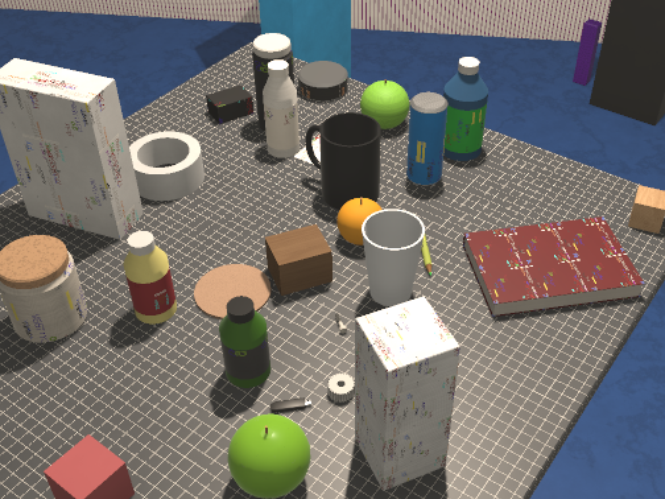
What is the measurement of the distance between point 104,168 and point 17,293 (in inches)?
8.16

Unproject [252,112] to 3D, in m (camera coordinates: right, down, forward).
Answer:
(-0.132, -0.227, 1.414)

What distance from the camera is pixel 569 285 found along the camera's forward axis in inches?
42.03

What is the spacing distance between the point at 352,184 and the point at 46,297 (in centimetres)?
43.4

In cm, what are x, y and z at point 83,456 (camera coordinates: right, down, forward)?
(-24.7, 20.6, 85.6)

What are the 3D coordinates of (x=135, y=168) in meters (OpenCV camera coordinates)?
(-0.282, -0.116, 1.227)

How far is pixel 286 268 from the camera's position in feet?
3.510

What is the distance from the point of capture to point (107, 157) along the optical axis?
110.5 centimetres

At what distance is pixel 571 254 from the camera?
111.2 centimetres

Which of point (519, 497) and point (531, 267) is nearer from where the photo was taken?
point (519, 497)

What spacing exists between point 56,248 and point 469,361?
507mm

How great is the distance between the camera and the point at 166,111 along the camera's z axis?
1.425m

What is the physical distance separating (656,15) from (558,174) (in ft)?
5.560

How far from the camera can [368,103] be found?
1.336 metres

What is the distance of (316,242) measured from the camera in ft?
3.586

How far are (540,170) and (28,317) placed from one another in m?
0.756

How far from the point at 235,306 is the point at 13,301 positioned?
269 millimetres

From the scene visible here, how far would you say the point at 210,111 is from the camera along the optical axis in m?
1.409

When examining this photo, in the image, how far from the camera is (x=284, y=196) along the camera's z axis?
1.251 metres
